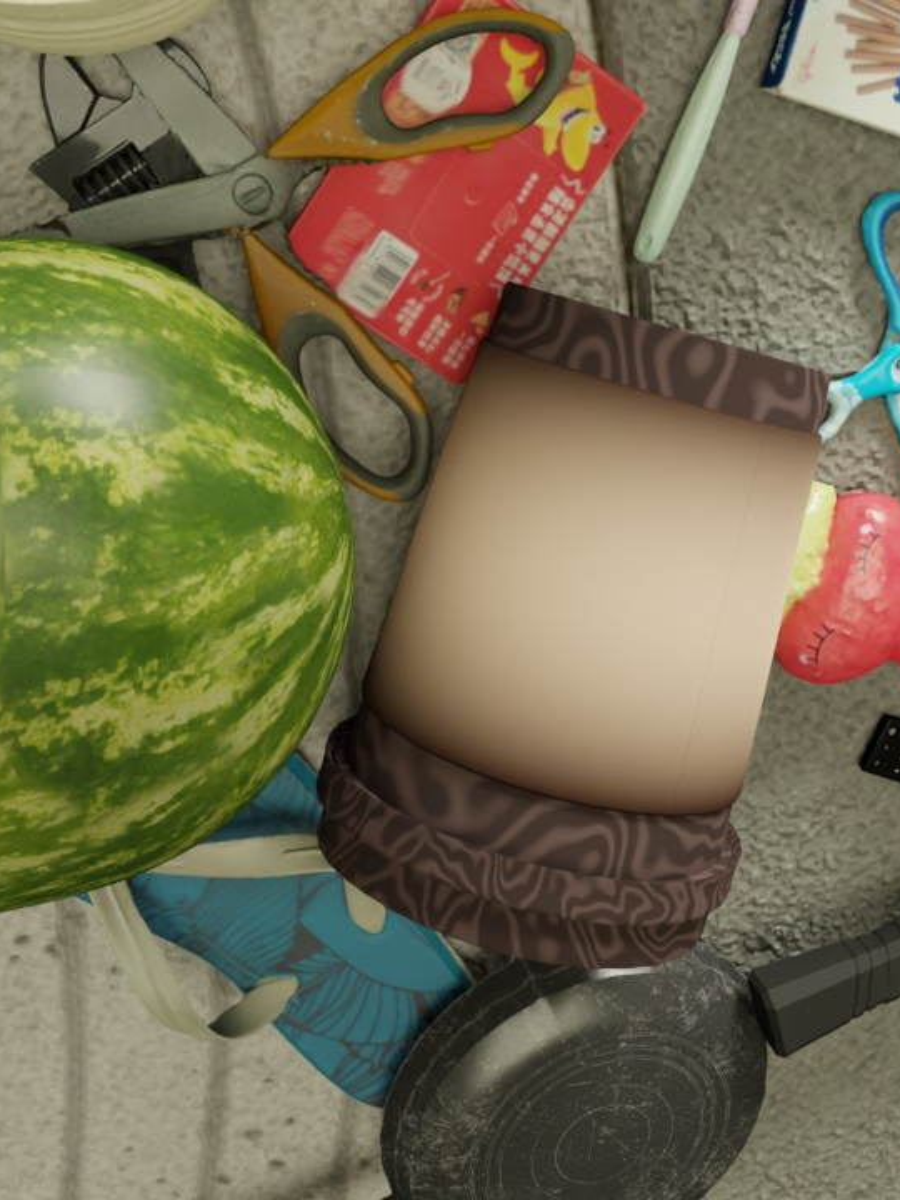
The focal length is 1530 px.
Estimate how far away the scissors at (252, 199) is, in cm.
57.0
